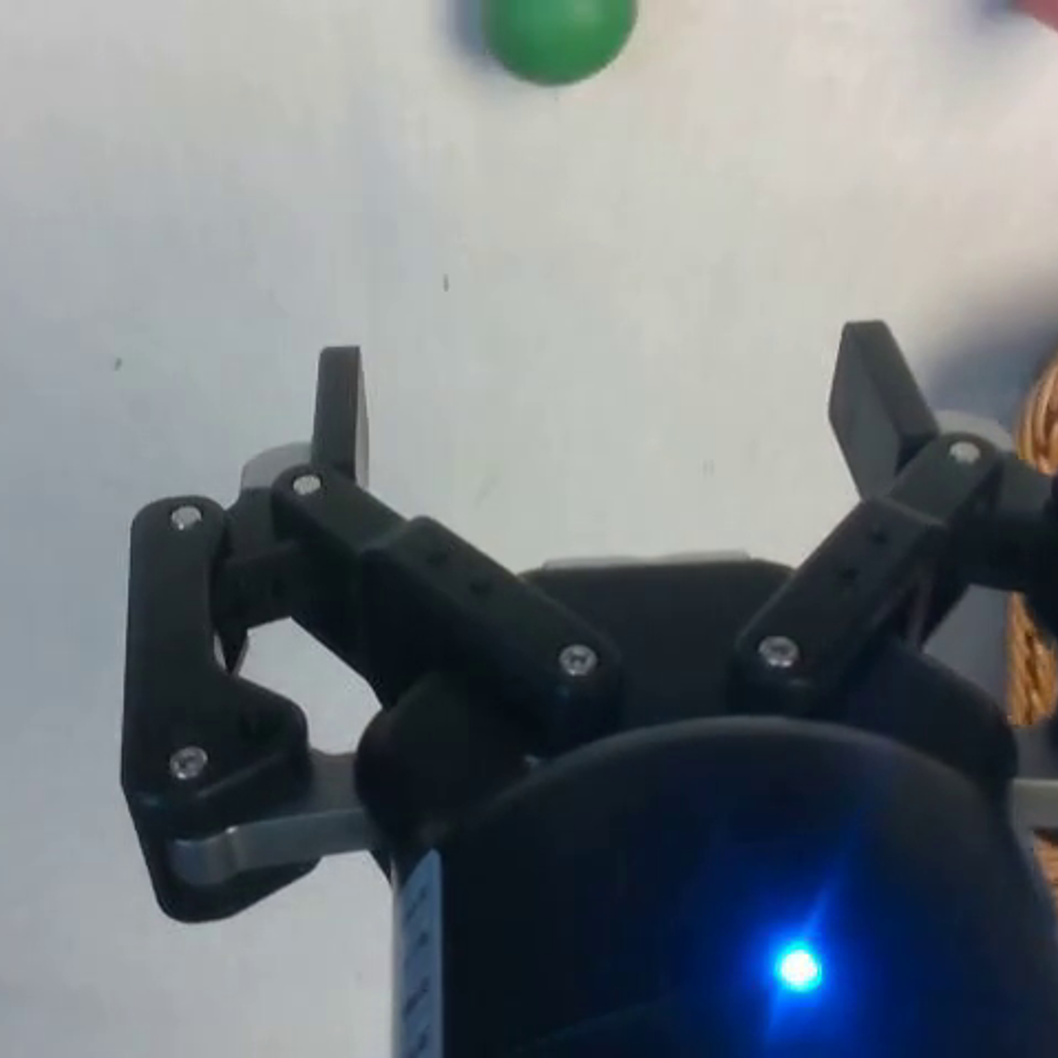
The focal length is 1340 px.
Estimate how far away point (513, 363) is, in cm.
46.7
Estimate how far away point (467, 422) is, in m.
0.479
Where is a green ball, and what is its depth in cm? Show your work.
Location: (553, 43)
Edge pixels: (487, 41), (626, 41)
Apparent size = 626 − 487 = 139 px
Real size ≈ 3.8 cm
Distance from the camera = focal length × real size ÷ apparent size = 1340 × 3.8 ÷ 139 = 36.6 cm
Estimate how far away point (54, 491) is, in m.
0.483
